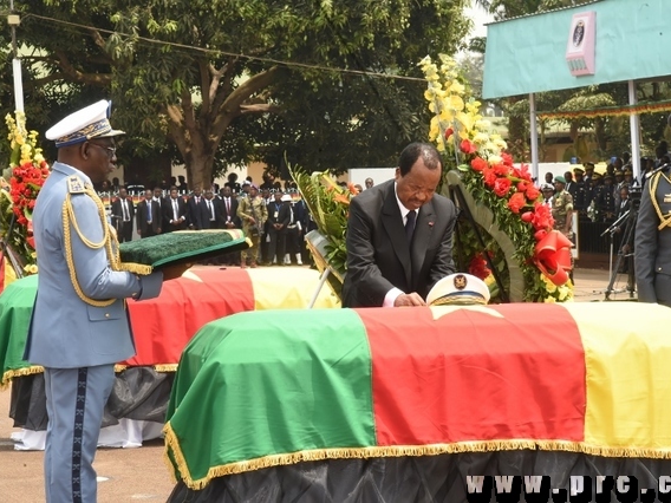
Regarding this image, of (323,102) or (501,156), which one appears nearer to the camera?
(501,156)

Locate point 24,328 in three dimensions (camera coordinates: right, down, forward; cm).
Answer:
(-211, 52, 893)

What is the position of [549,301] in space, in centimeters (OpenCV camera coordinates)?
(119, 28, 735)

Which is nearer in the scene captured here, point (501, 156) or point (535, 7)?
point (501, 156)

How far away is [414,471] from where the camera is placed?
565cm

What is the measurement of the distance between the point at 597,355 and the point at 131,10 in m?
27.6

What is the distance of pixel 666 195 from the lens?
24.7 ft

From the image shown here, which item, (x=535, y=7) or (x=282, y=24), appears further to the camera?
(x=535, y=7)

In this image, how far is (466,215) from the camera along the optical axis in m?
7.36

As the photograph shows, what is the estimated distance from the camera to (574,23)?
2355cm

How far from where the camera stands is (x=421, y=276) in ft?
21.7

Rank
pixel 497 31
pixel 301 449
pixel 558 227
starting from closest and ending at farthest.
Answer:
pixel 301 449
pixel 558 227
pixel 497 31

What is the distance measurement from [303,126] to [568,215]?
636 inches

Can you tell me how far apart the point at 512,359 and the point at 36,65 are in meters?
34.7

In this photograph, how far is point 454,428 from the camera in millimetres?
5629

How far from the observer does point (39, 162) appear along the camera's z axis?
1250 centimetres

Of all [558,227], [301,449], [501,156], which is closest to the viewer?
[301,449]

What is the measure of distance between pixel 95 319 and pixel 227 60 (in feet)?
96.4

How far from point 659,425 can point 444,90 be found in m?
2.66

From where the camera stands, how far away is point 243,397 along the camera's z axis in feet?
17.6

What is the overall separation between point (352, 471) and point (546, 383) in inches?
36.5

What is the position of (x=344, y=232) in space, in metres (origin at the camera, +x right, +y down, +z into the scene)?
(0.05, -0.12, 7.83)

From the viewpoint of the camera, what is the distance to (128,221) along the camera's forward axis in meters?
31.6
